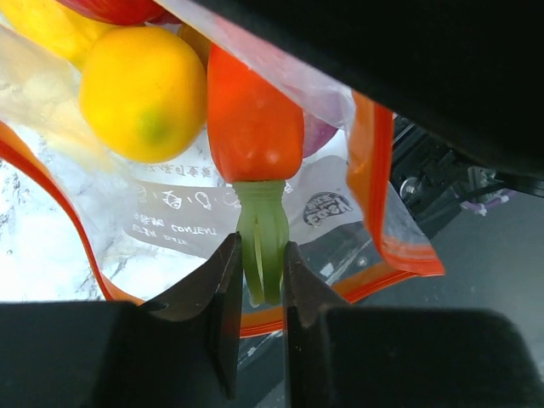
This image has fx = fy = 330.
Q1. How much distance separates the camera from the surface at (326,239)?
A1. around 14.2 inches

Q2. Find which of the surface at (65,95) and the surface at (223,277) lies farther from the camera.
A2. the surface at (65,95)

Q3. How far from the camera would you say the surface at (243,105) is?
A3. around 5.2 inches

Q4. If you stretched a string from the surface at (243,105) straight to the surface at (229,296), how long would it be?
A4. around 3.1 inches

